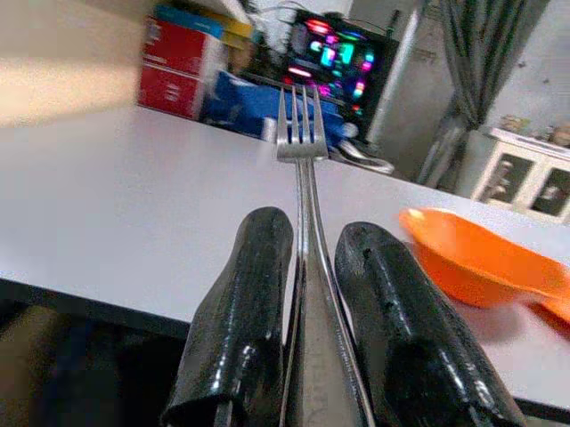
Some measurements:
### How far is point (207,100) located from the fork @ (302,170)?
86.0cm

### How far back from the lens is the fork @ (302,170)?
13.7cm

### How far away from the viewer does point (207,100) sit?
92.8cm

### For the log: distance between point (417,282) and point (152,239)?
29.3cm

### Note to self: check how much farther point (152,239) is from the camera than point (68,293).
8.8cm

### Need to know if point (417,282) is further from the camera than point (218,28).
no

